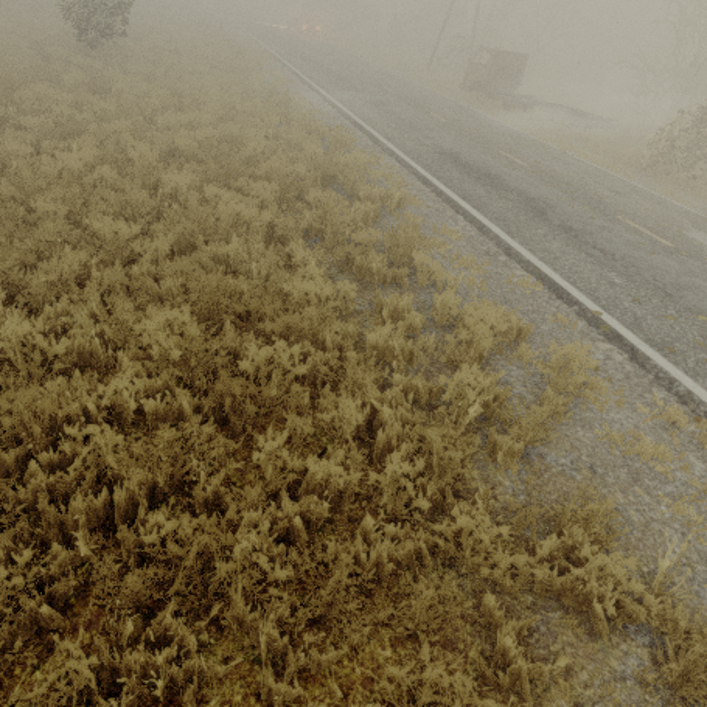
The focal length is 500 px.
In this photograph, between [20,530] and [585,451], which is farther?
[585,451]

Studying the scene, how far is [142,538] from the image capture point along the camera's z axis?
3532 millimetres

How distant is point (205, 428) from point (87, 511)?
100cm

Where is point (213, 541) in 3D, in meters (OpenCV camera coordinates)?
(-0.89, 1.16, 3.23)

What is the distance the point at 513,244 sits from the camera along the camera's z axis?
29.7 ft

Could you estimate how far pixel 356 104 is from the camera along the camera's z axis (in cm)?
1755

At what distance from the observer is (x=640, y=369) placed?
6.65 meters

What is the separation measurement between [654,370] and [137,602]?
20.6 ft

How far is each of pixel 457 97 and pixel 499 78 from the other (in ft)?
7.43

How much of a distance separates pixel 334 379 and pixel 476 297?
2889 mm

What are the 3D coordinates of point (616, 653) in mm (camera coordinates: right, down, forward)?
(1768, 2001, 3731)

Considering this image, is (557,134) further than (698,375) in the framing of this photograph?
Yes

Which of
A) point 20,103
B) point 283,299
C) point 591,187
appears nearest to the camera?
point 283,299

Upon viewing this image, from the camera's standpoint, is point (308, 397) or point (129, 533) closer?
point (129, 533)

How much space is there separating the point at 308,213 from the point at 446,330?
344 centimetres

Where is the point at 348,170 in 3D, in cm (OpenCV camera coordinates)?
(-10, -374, 973)

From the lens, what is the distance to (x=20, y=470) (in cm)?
404

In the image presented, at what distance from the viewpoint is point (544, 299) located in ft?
25.5

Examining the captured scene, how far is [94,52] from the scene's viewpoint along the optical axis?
54.4 ft

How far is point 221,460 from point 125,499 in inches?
36.0

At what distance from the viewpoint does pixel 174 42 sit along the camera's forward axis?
22367 millimetres

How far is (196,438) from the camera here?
4.07 meters

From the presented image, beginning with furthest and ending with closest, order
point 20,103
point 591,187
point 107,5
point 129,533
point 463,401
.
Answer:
1. point 107,5
2. point 591,187
3. point 20,103
4. point 463,401
5. point 129,533
